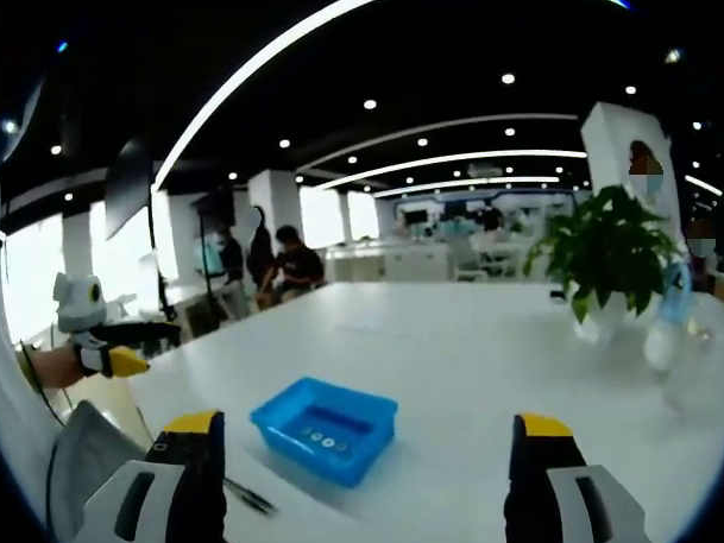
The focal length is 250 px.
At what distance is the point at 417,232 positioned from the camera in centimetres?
551.6

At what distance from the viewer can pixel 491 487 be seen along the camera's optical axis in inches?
6.41

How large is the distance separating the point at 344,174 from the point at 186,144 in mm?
3628

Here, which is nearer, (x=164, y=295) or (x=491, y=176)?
(x=164, y=295)

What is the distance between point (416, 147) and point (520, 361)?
477.7cm

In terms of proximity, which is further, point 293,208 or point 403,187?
point 403,187

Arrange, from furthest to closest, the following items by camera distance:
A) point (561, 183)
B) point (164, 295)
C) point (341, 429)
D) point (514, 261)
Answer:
point (561, 183), point (514, 261), point (164, 295), point (341, 429)

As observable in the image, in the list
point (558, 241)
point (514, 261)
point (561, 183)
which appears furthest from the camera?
point (561, 183)

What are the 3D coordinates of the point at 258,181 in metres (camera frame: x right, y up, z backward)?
(-1.805, 1.617, -3.957)

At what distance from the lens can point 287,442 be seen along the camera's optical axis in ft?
0.774

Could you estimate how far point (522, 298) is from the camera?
2.472 ft

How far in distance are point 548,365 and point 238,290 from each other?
97.22 inches

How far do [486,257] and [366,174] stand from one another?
3.449 meters

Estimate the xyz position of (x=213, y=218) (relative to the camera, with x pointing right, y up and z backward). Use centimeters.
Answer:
(-121.8, 46.5, -178.0)

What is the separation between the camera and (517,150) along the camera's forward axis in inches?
145.43

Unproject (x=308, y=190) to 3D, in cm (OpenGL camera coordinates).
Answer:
(-118.2, 180.9, -530.0)

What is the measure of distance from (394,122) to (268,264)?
2.675m

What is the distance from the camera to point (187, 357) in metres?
0.607

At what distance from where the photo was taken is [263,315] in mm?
972

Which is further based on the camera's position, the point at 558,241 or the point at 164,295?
the point at 164,295

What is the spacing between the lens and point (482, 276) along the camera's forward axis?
6.007 ft

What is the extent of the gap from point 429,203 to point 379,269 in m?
2.701

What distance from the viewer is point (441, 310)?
30.23 inches
